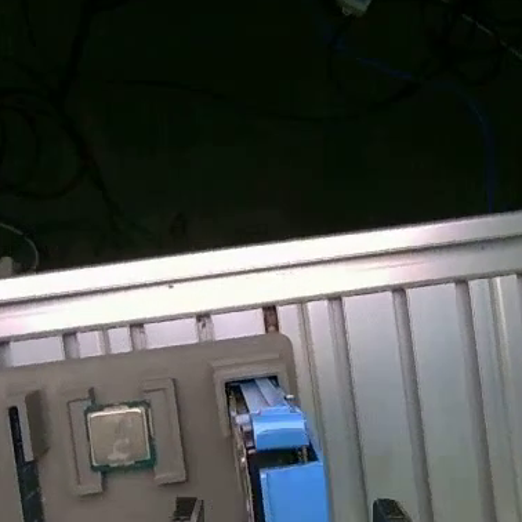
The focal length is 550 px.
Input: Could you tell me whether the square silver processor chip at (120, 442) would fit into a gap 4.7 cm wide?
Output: Yes
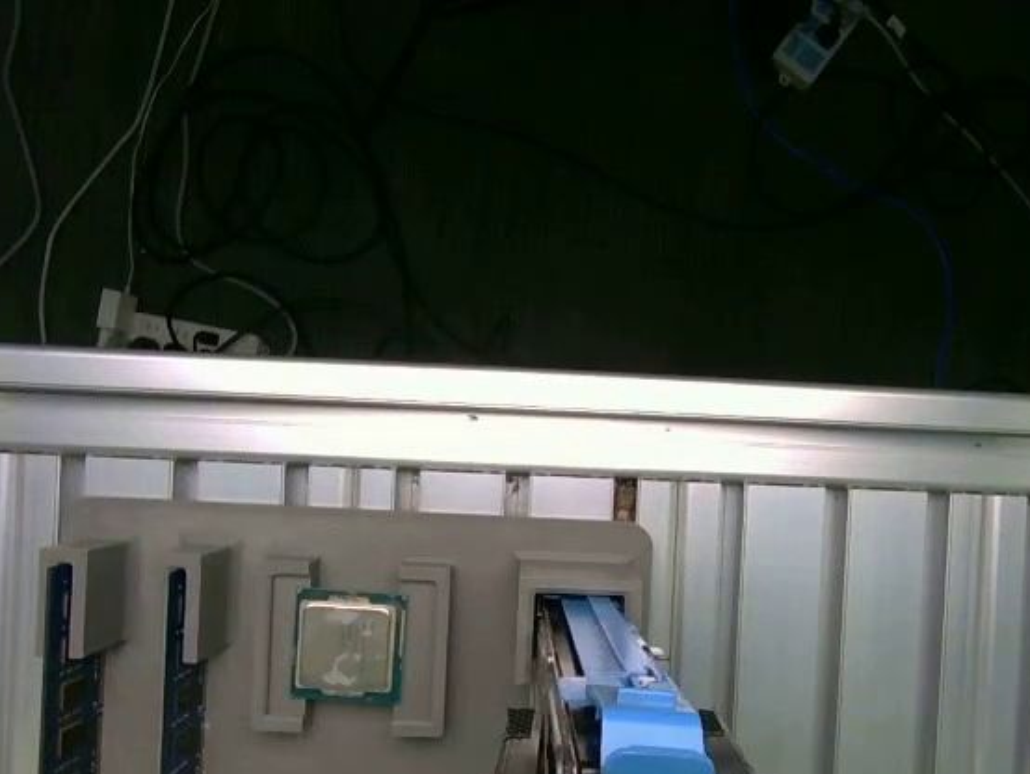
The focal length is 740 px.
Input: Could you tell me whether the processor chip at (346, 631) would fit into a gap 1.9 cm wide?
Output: No
